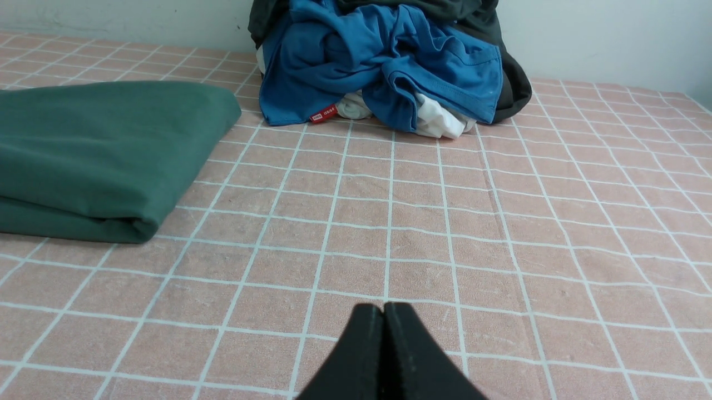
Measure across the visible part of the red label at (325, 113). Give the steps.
True span ≈ 3.1 cm
Endpoints: (311, 121), (336, 108)
Span in pixels = √((336 - 311)² + (121 - 108)²) = 28 px
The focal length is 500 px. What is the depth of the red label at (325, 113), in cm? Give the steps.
Distance = focal length · true span / span in pixels = 500 · 3.1 / 28 = 55.4 cm
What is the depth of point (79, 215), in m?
0.351
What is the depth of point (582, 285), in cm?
36.7
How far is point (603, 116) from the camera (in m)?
0.651
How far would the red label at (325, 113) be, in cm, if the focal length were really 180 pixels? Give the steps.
Distance = focal length · true span / span in pixels = 180 · 3.1 / 28 = 19.9 cm
